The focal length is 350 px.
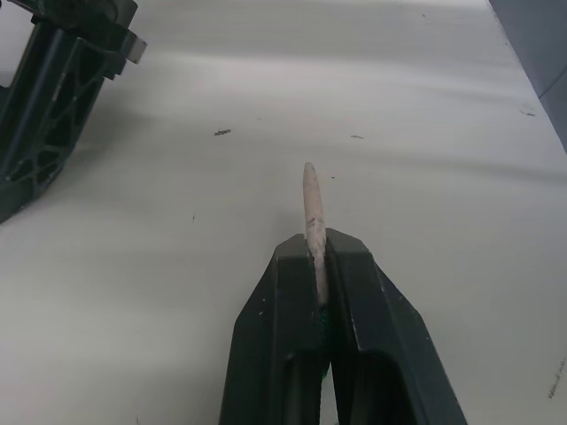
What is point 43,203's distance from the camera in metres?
0.14

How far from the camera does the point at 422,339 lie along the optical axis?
61 millimetres

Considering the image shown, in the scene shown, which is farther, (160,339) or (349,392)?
(160,339)

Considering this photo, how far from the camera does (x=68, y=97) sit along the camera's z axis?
116 mm

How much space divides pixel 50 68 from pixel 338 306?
0.11 metres

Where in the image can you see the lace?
[314, 212]

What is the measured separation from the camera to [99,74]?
4.83 inches

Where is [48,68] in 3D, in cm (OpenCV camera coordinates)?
(-7.3, -4.5, 10.7)

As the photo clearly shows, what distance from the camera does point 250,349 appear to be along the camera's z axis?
2.37 inches

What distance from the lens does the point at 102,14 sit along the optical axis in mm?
113

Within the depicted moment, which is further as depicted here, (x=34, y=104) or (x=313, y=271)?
(x=34, y=104)

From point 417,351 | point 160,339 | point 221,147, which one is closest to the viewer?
point 417,351

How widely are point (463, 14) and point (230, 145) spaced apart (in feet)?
0.64

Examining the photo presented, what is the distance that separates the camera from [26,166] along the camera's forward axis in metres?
0.11

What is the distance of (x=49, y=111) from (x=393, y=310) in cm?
11.8

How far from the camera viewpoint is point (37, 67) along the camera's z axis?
10.6 cm

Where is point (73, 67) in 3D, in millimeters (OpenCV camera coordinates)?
(-68, -47, 112)
